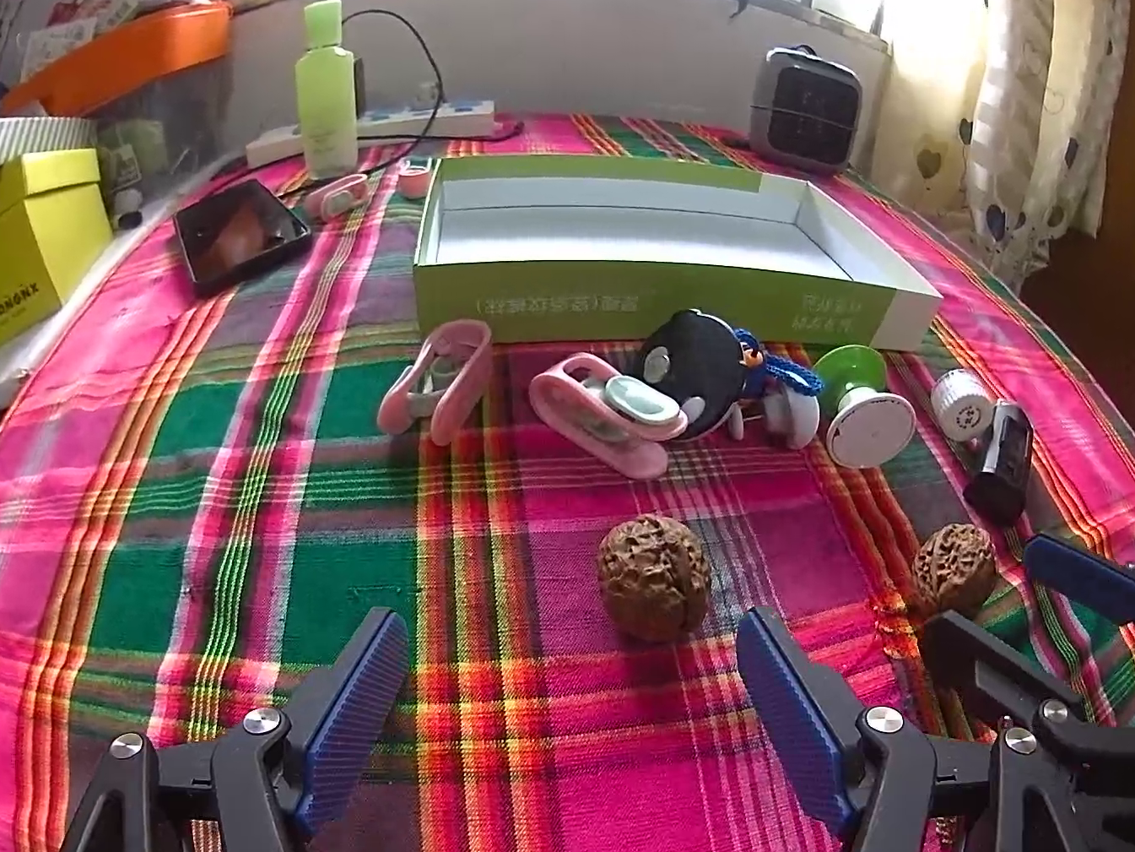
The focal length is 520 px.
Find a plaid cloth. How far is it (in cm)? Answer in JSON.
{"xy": [189, 507], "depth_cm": 13.7}
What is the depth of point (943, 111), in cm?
47.7
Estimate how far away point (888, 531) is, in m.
0.149
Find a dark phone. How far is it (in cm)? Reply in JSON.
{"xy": [240, 232], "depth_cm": 24.4}
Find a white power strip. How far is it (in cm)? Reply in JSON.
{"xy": [461, 118], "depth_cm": 39.5}
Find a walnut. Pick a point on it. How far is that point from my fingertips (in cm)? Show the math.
Where the fingertips would meet: pixel (570, 612), depth ≈ 13.1 cm
Walnut: pixel (653, 564), depth ≈ 11.2 cm
Forward = object depth − fingertip depth = 11.2 − 13.1 = -1.9 cm
Right of the fingertips ≈ 1.8 cm
Down from the fingertips ≈ -1.6 cm
Distance = √(forward² + right² + down²) = √((-1.9)² + 1.8² + (-1.6)²) = 3.1 cm
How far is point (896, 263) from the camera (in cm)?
22.1
